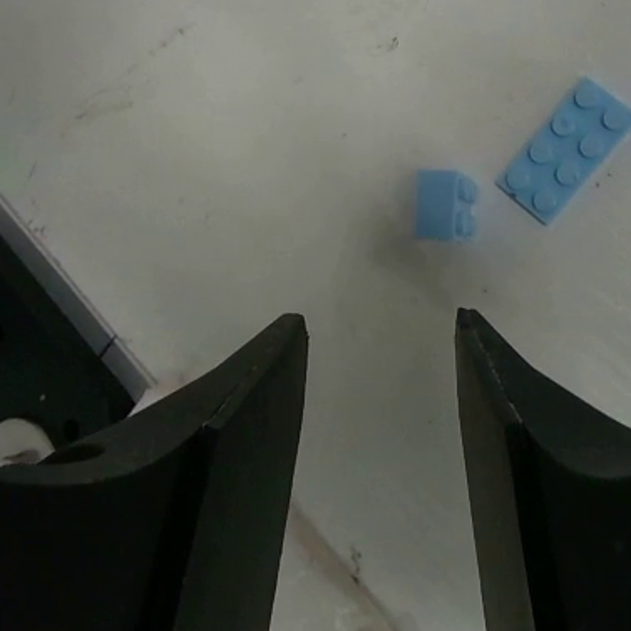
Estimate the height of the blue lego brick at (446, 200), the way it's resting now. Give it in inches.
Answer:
roughly 0.6 inches
